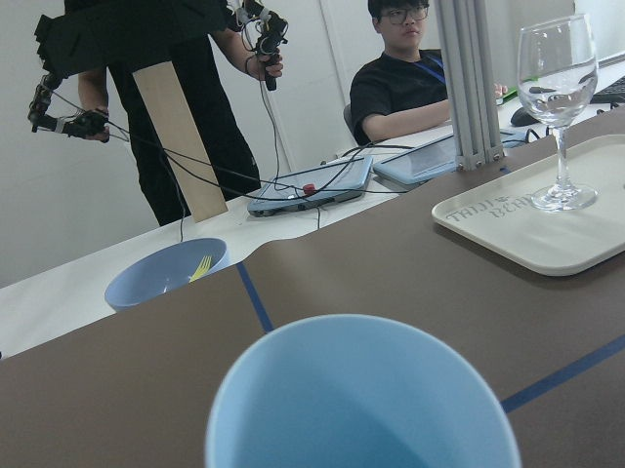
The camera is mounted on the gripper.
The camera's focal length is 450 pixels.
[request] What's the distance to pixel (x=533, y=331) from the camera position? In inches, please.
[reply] 14.0
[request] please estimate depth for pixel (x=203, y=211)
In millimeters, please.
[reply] 1193
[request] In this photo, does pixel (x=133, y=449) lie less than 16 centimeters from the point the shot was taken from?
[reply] No.
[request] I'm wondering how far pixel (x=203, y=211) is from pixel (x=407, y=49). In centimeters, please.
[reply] 87.4
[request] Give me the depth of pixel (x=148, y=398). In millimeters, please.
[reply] 422
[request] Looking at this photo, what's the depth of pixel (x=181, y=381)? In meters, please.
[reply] 0.431
